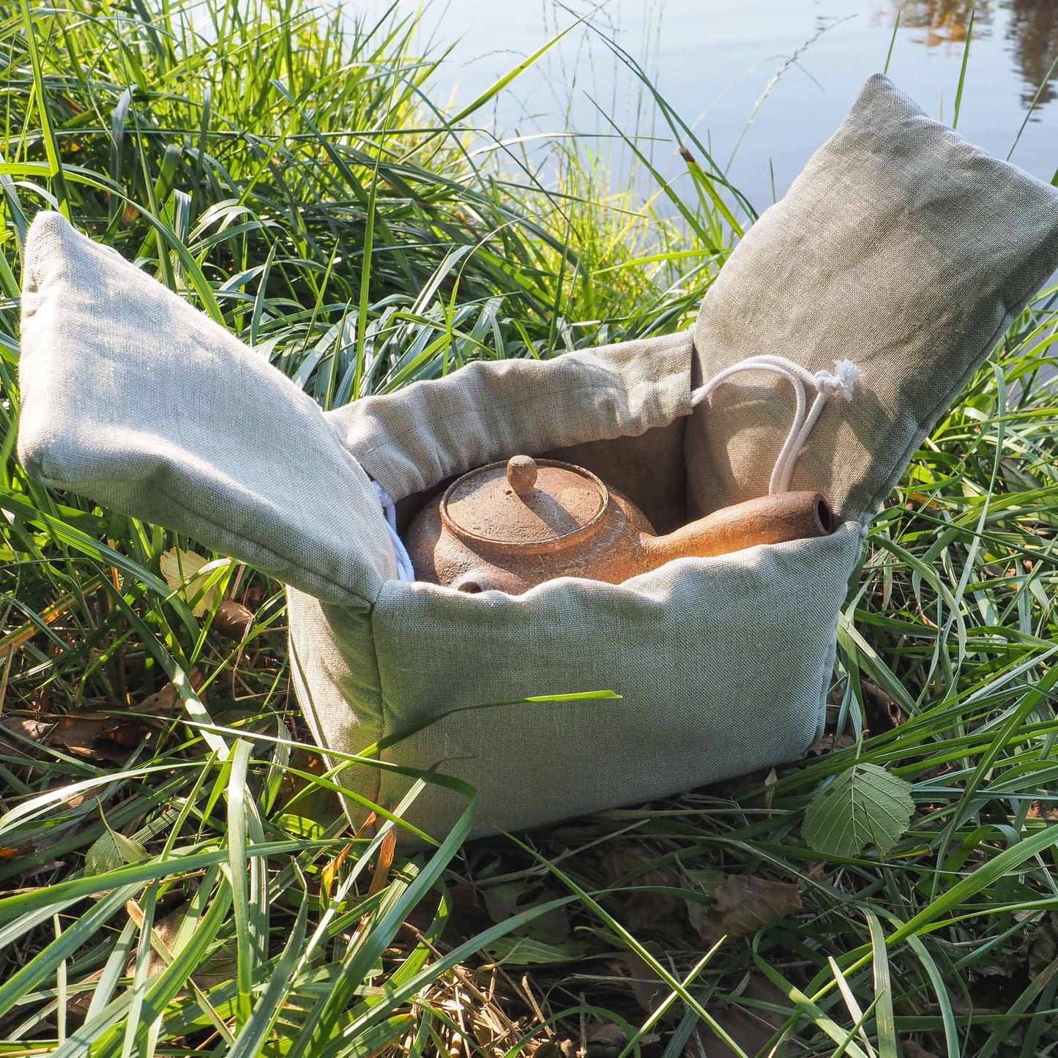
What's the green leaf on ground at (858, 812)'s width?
In reality, the green leaf on ground at (858, 812) is 4 centimetres wide.
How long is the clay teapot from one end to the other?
The object referred to as the clay teapot is roughly 16 centimetres long.
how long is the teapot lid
The longest visible dimension of the teapot lid is 6 centimetres.
